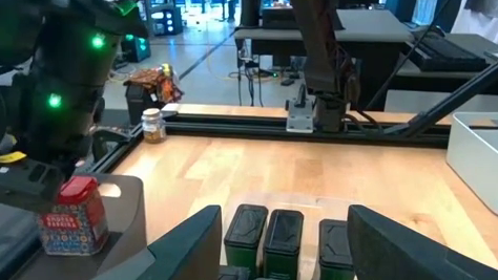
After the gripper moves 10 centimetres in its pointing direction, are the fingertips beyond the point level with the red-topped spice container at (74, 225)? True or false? False
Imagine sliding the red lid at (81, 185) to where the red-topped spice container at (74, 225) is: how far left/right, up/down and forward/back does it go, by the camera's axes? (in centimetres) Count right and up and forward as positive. (-0.8, -4.5, -0.1)
